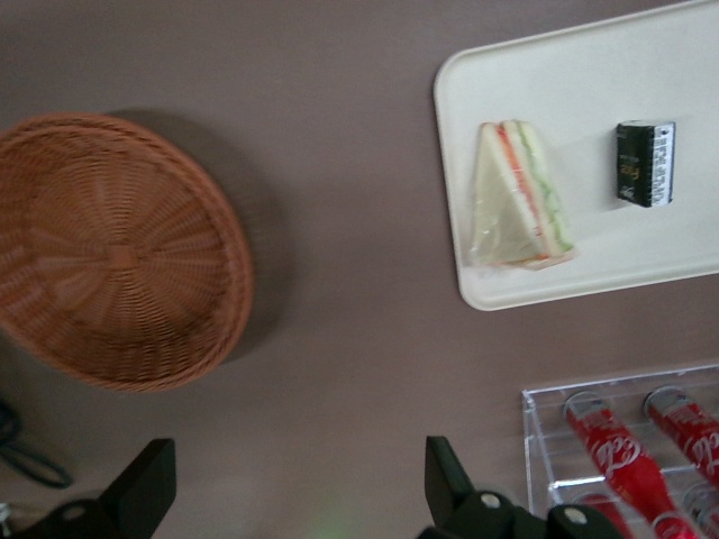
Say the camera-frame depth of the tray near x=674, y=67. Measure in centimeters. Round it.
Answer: Its depth is about 40 cm.
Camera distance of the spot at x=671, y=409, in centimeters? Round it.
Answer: Depth: 50 cm.
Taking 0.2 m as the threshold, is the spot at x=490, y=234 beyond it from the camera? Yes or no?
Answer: Yes.
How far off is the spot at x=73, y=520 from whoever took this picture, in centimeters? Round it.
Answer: Approximately 10 cm.
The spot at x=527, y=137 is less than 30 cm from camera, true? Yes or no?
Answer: No.
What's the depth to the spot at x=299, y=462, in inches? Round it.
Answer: Looks like 23 in.
